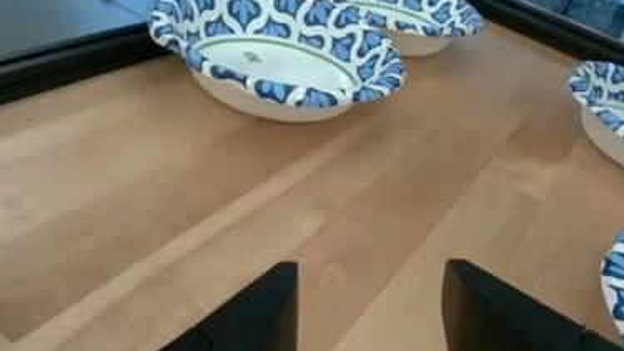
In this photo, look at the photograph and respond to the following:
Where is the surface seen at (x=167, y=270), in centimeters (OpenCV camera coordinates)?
(-6.5, 4.3, 24.3)

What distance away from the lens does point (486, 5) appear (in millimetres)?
701

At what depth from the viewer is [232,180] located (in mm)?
304

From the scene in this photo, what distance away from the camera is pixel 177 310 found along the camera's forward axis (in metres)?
0.23

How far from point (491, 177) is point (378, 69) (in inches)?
4.58

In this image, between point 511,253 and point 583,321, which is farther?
point 511,253

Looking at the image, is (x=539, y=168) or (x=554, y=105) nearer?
(x=539, y=168)

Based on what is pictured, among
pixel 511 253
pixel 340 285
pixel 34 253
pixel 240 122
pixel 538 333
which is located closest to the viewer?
pixel 538 333

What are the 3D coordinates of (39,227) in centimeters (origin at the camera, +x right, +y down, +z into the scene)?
(-12.4, 2.4, 24.6)

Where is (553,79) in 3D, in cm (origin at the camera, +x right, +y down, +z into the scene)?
(25.8, -10.3, 57.3)

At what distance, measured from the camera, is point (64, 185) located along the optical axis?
0.890 ft

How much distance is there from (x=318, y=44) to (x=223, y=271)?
0.855 ft

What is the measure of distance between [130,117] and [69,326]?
15.4 centimetres

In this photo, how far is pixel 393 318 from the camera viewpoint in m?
0.25

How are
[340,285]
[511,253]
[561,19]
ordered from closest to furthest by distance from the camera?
[340,285] < [511,253] < [561,19]

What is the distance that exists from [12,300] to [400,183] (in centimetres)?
22.1

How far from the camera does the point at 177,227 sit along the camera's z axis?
266 mm

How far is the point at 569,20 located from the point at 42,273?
0.71m

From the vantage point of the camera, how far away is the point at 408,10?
588 mm

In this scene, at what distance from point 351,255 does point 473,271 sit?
0.600ft

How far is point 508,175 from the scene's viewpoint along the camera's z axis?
0.38 m

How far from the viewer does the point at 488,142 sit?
41.7 cm

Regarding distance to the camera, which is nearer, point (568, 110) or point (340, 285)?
point (340, 285)
